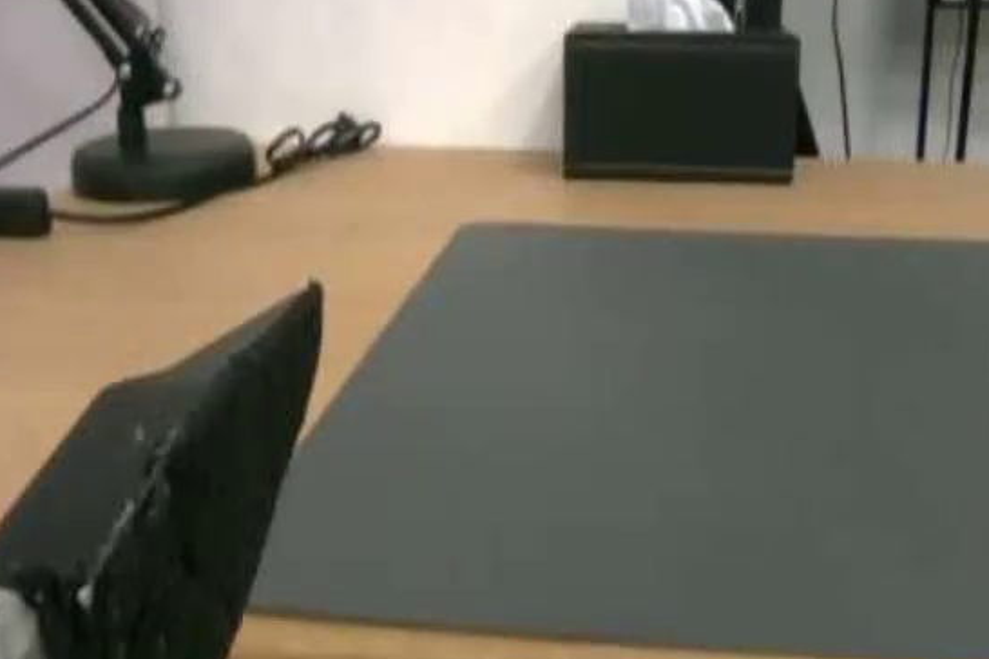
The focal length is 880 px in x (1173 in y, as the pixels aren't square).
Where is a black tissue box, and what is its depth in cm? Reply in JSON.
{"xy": [665, 105], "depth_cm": 76.0}
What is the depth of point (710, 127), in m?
0.76
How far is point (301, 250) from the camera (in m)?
0.60
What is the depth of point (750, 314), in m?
0.51
